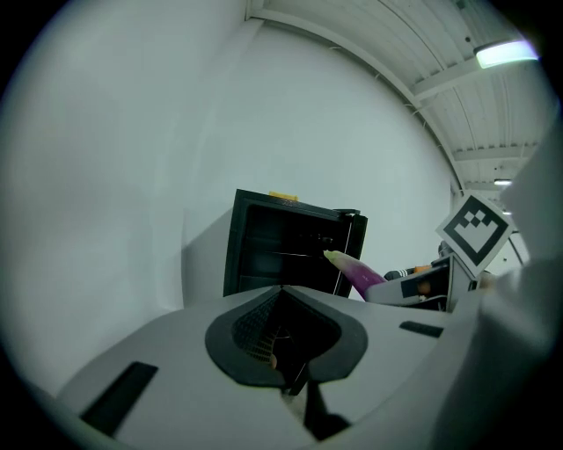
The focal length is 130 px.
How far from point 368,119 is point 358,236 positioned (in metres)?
1.076

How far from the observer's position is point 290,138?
0.668 m

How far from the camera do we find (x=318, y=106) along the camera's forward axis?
0.685 meters

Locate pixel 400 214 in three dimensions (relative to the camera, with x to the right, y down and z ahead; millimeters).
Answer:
(1108, -69, 978)

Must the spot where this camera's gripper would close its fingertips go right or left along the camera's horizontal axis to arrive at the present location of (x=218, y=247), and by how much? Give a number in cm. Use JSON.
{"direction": "left", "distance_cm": 32.4}

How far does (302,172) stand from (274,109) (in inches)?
16.17

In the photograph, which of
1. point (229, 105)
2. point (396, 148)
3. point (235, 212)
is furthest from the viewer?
point (396, 148)

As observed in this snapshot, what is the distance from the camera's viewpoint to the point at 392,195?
919 millimetres

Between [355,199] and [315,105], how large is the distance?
685 mm

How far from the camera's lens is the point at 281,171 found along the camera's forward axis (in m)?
0.676

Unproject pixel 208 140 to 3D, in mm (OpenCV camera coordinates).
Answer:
(-359, -415, 559)

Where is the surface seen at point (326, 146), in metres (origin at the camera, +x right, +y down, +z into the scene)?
(0.284, -0.468, 0.726)

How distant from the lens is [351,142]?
76.7 centimetres

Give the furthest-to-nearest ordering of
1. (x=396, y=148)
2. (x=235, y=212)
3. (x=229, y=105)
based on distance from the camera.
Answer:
1. (x=396, y=148)
2. (x=229, y=105)
3. (x=235, y=212)

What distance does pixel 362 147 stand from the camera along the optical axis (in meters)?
0.794

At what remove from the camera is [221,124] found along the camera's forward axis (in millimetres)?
564

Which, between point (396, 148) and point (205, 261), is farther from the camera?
point (396, 148)

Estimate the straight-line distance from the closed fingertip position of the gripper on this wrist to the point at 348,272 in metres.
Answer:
0.150

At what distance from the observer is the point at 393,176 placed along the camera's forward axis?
0.905 metres

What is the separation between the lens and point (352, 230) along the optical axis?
378mm

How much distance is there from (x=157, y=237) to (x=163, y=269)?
167mm

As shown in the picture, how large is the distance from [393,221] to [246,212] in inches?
48.79

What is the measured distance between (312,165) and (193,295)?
1022 mm

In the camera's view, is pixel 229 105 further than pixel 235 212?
Yes

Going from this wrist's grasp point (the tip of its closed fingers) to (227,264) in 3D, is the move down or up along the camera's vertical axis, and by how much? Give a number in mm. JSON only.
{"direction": "down", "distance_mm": 60}

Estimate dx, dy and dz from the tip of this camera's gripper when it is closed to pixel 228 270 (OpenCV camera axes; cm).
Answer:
(-15.0, 7.8, 22.8)
